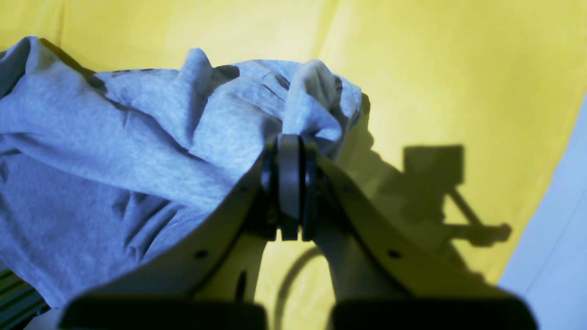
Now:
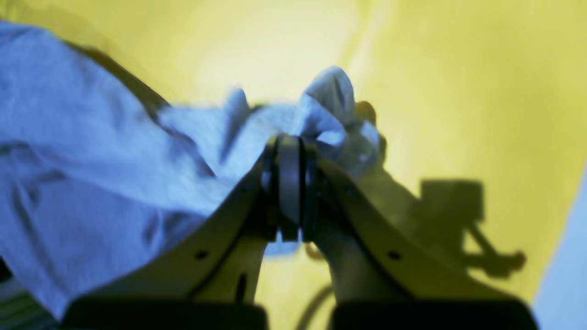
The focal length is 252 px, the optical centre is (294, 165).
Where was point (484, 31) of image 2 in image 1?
out of view
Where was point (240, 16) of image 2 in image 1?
out of view
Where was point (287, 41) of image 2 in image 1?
out of view
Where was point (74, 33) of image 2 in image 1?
out of view
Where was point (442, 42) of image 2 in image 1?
out of view
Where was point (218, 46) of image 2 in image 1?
out of view
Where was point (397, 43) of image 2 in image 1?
out of view
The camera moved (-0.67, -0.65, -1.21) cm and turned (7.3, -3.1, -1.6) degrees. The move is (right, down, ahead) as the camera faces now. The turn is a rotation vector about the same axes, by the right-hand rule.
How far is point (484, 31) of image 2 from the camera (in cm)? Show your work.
Match in image 1: out of view, so can't triangulate
Depth by eye ≈ 20.5 cm
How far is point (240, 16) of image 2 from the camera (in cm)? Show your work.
Match in image 1: out of view, so can't triangulate
Depth by eye ≈ 24.5 cm
